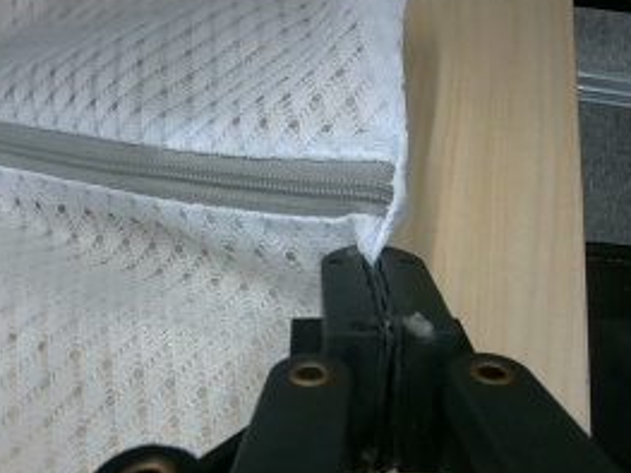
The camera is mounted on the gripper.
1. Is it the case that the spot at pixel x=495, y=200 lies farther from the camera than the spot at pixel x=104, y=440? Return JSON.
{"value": true}
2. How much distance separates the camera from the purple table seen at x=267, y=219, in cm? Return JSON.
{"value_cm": null}
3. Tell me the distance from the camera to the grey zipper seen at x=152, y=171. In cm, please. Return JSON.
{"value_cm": 13.0}
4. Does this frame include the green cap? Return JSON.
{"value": false}
